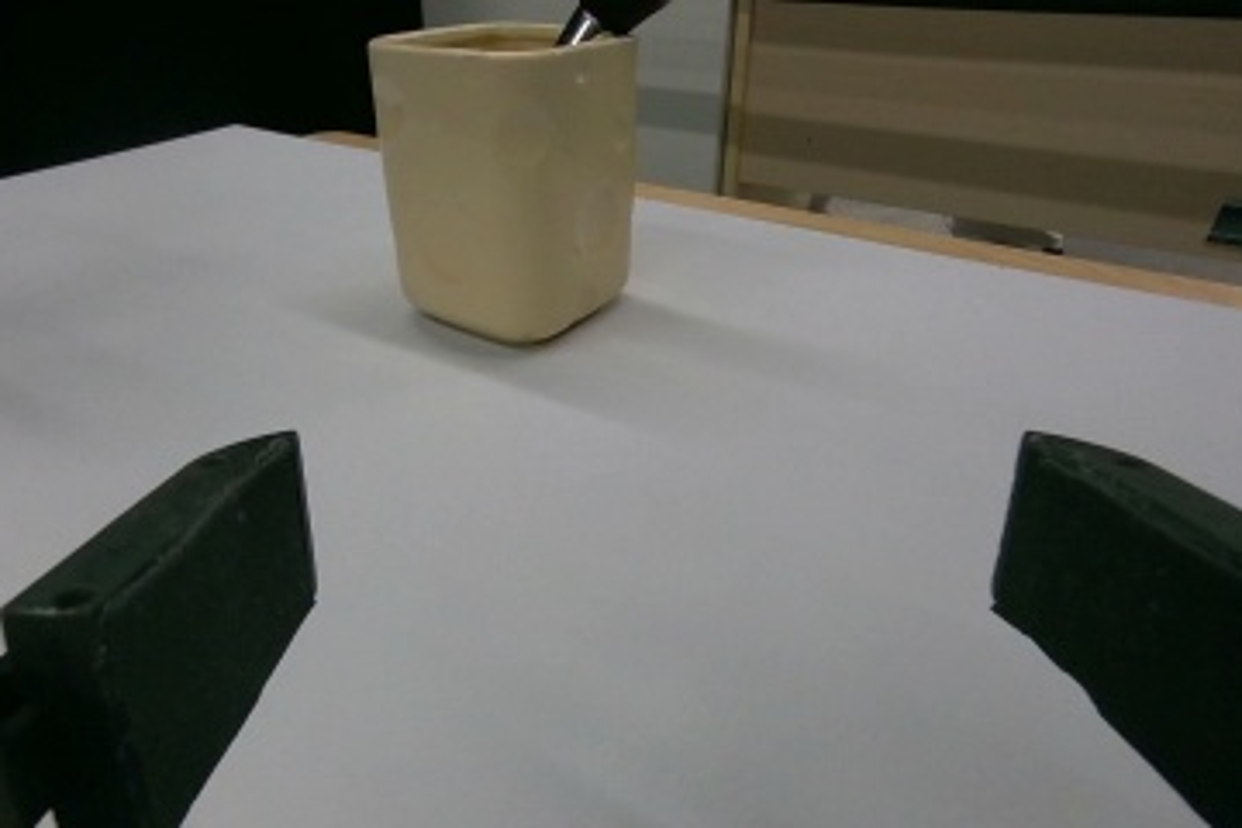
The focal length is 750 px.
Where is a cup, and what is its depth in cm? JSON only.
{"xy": [505, 174], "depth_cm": 25.9}
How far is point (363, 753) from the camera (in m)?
0.156
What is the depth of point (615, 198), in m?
0.301
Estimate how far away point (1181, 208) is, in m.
1.168
